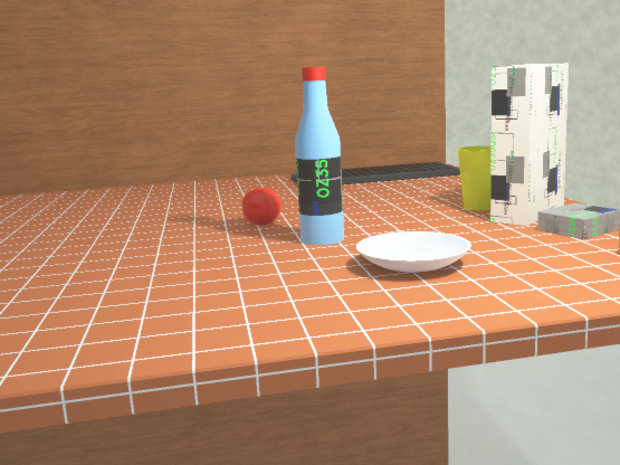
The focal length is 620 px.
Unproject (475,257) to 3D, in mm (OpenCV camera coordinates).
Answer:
(196, 30, 731)

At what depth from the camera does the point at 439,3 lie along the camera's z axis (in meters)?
1.489

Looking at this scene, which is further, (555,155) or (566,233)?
(555,155)

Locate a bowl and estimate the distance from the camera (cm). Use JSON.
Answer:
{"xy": [413, 250], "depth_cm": 75.5}

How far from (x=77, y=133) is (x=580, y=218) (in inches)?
42.97

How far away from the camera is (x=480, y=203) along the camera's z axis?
98.1 cm

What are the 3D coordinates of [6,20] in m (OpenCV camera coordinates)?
(-0.648, -0.452, 1.335)

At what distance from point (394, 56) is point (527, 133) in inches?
28.71

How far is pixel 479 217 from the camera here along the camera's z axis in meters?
0.936

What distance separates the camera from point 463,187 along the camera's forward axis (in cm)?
99.4

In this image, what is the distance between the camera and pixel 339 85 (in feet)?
4.887

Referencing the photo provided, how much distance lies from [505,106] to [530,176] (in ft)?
0.334

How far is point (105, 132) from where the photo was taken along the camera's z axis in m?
1.420

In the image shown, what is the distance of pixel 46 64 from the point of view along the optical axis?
1.367 meters

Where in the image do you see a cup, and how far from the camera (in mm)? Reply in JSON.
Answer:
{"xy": [475, 176], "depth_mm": 968}

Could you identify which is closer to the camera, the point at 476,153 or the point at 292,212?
the point at 476,153

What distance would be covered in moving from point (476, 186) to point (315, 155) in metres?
0.309

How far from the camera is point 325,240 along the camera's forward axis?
828 millimetres

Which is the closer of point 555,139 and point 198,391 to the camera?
point 198,391

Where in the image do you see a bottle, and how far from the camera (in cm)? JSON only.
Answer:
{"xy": [318, 165], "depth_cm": 80.4}
